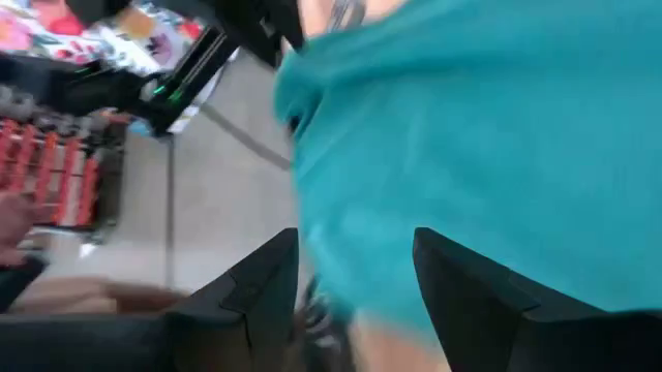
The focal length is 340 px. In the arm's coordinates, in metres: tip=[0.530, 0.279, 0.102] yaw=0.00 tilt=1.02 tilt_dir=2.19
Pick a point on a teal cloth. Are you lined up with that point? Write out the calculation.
Teal cloth: at (477, 104)
Spot straight below the gripper: (476, 276)
Error right in the picture ~ 0.019 m
Error up in the picture ~ 0.098 m
Picture right, in the arm's axes = (cos(yaw), sin(yaw)) = (cos(0.00), sin(0.00)) = (1.000, 0.000)
Picture up, in the arm's axes = (-sin(yaw), cos(yaw)) = (0.000, 1.000)
Move = error right * picture right + error up * picture up = 0.019 * (1.000, 0.000) + 0.098 * (0.000, 1.000) = (0.019, 0.098) m
Goal = tip + move = (0.530, 0.279) + (0.019, 0.098) = (0.549, 0.377) m
Length of the move = sqrt(0.019**2 + 0.098**2) = 0.100 m
Lined up (within 0.02 m)? 0.100 >= 0.02, so no
